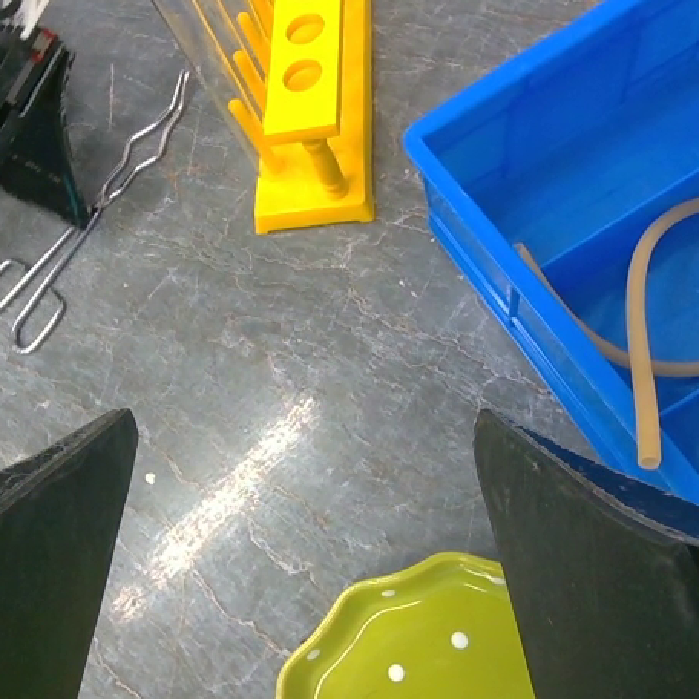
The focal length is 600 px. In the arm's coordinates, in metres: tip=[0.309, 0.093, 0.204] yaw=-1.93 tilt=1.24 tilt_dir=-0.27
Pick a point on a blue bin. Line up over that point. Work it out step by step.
Blue bin: pixel (662, 101)
Spot straight below the gripper: (393, 506)
Gap right in the picture ≈ 0.174 m
Gap up in the picture ≈ 0.223 m
Picture right, in the arm's axes = (cos(yaw), sin(yaw)) = (cos(-1.93), sin(-1.93)) = (-0.352, -0.936)
Picture up, in the arm's axes = (-sin(yaw), cos(yaw)) = (0.936, -0.352)
Move = gap right · picture right + gap up · picture up = 0.174 · (-0.352, -0.936) + 0.223 · (0.936, -0.352) = (0.147, -0.241) m
Target = tip + move = (0.309, 0.093) + (0.147, -0.241) = (0.456, -0.148) m
Length of the move = √(0.147² + (-0.241)²) = 0.282 m
Lined up to begin with (within 0.02 m)? 0.282 ≥ 0.02, so no
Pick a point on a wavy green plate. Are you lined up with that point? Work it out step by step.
Wavy green plate: pixel (422, 638)
Spot straight below the gripper: (393, 506)
Gap right in the picture ≈ 0.011 m
Gap up in the picture ≈ -0.064 m
Picture right, in the arm's axes = (cos(yaw), sin(yaw)) = (cos(-1.93), sin(-1.93)) = (-0.352, -0.936)
Picture up, in the arm's axes = (-sin(yaw), cos(yaw)) = (0.936, -0.352)
Move = gap right · picture right + gap up · picture up = 0.011 · (-0.352, -0.936) + (-0.064) · (0.936, -0.352) = (-0.064, 0.012) m
Target = tip + move = (0.309, 0.093) + (-0.064, 0.012) = (0.245, 0.105) m
Length of the move = √((-0.064)² + 0.012²) = 0.065 m
Lined up (within 0.02 m)? 0.065 ≥ 0.02, so no
